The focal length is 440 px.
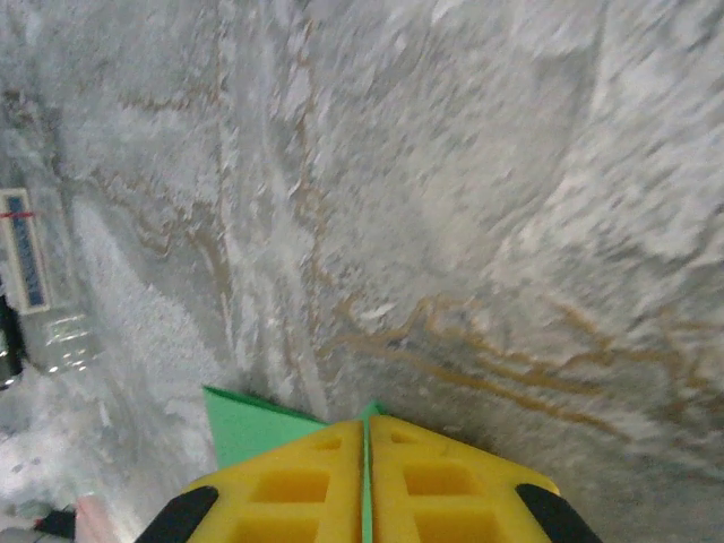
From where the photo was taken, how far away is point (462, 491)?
72 mm

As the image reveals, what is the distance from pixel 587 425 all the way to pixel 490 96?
0.166ft

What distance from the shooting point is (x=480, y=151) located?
6.8 centimetres

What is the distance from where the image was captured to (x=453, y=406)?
0.264 feet

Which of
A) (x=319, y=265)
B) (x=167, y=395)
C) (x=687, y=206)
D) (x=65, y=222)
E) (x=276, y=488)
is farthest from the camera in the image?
(x=65, y=222)

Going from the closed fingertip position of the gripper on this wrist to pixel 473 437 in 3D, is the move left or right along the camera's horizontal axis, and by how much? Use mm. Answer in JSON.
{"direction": "right", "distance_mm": 19}

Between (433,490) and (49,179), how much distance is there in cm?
29.1

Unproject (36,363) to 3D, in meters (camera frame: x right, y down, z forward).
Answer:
(-0.321, 0.090, 0.429)

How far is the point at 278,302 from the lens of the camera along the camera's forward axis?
114 mm

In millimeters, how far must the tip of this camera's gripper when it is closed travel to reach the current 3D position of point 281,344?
36

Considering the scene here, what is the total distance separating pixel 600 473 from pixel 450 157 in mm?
53

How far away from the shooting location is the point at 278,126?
10.1 cm

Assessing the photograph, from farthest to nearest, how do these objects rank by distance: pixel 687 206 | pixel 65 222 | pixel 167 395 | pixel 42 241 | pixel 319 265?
1. pixel 42 241
2. pixel 65 222
3. pixel 167 395
4. pixel 319 265
5. pixel 687 206

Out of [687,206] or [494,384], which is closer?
[687,206]

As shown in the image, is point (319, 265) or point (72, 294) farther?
point (72, 294)

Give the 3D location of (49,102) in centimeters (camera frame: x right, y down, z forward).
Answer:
(-16.8, -9.1, 23.3)

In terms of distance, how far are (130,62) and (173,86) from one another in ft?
0.11

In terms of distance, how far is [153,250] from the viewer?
168 millimetres

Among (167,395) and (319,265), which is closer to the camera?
(319,265)

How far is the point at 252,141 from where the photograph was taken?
109 millimetres

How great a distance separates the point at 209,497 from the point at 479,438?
0.04 meters

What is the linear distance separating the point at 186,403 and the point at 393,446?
12.3cm

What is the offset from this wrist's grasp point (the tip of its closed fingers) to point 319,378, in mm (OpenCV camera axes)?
(-12, -10, 14)

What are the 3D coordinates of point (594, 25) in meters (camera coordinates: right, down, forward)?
(0.029, -0.031, 0.054)

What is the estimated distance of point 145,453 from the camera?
0.730 ft

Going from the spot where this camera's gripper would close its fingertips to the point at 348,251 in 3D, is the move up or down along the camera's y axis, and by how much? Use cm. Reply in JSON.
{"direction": "up", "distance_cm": 4.0}

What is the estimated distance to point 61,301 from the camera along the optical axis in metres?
0.30
